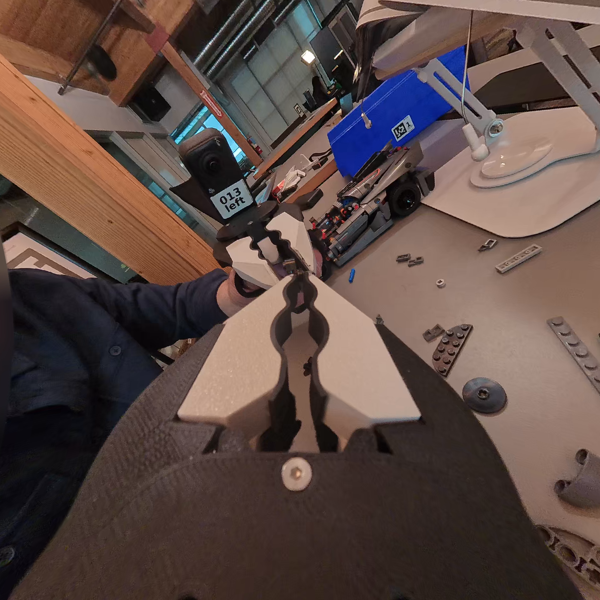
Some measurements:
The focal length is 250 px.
Camera distance of pixel (327, 461)? (in centimeters)
Somewhere near 5.1 centimeters.
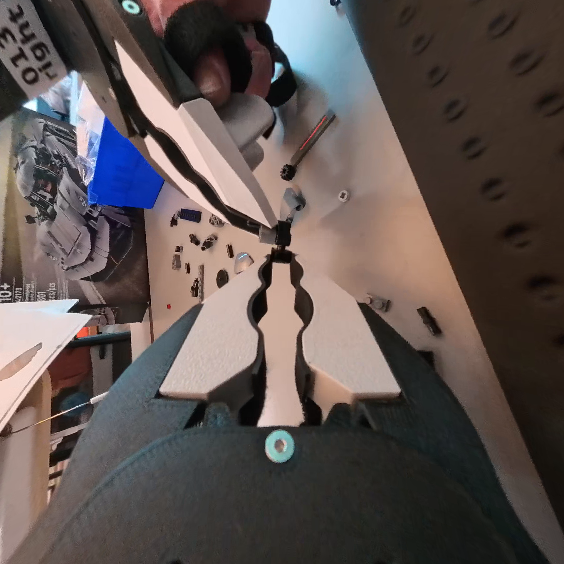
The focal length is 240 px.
Camera distance of pixel (117, 432)? (in centimeters)
Somewhere near 5.5 centimeters.
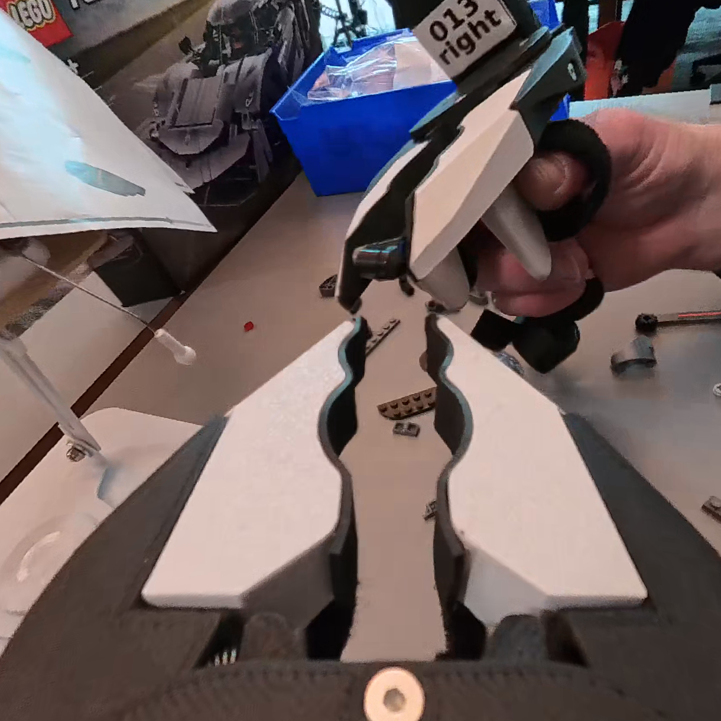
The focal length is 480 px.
Camera distance of pixel (198, 90)? (in centimeters)
Somewhere near 48.6 centimeters.
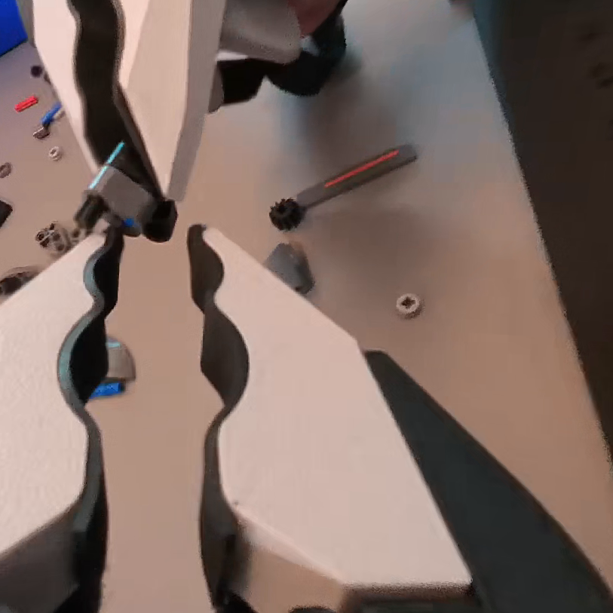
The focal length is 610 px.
Camera distance of pixel (100, 369)? (in centimeters)
Somewhere near 10.2 centimeters.
